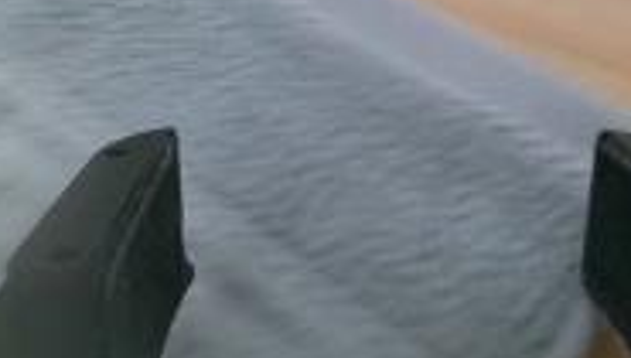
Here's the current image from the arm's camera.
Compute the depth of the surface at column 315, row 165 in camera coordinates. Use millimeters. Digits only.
114
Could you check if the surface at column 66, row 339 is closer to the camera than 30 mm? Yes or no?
No.
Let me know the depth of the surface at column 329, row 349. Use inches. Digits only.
3.9
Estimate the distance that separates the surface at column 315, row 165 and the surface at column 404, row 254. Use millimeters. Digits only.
21
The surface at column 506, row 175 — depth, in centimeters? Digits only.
10.6
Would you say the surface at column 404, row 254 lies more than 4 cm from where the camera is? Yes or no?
Yes.
